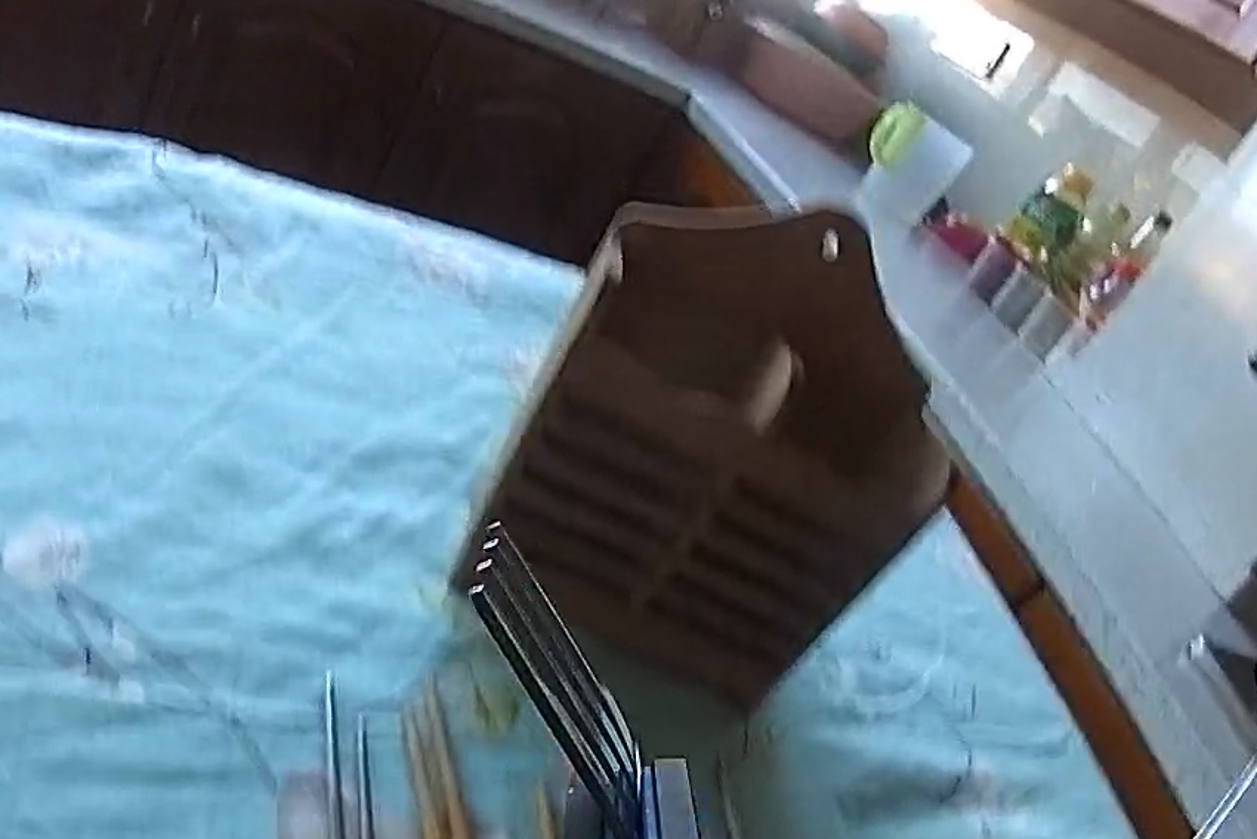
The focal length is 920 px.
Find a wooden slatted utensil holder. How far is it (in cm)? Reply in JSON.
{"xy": [723, 455], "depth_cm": 30.6}
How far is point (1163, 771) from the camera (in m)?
0.49
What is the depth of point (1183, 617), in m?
0.64
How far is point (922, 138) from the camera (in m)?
1.19
